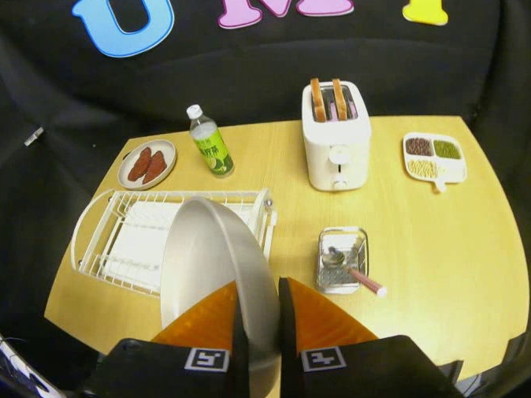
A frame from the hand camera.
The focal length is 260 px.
Q1. Were the green drink bottle near <210, 142> swapped with the white toaster, would the green drink bottle near <210, 142> move toward the right side of the frame?
A1. yes

Q2. Which way should the wrist shift in the image, right or left, to go from hovering above the green drink bottle near <210, 142> to hovering above the white toaster?
A2. right

